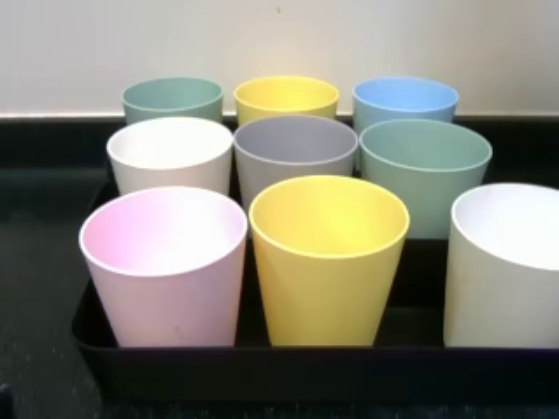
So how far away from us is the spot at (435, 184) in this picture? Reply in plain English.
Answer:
The camera is 31.5 cm from the spot at (435, 184).
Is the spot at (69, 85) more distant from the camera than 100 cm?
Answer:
No
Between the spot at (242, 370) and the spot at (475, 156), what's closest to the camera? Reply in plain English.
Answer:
That would be the spot at (242, 370).
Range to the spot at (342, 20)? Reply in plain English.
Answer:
It's about 44.7 cm away.
